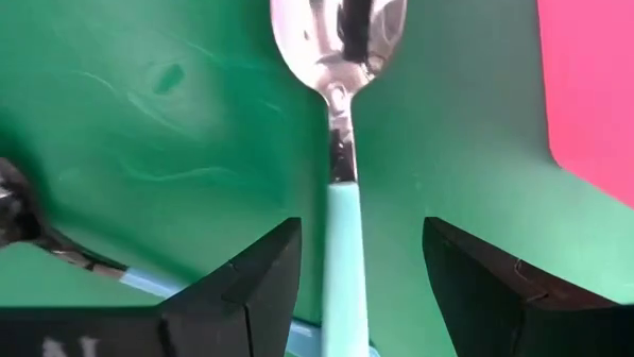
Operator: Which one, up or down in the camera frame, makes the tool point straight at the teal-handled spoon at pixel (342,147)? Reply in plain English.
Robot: In this camera frame, the fingers aim at the teal-handled spoon at pixel (342,147) once they move up.
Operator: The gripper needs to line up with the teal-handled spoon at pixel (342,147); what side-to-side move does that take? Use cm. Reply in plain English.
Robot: The off-center distance of the teal-handled spoon at pixel (342,147) from the gripper centerline is 1 cm to the left.
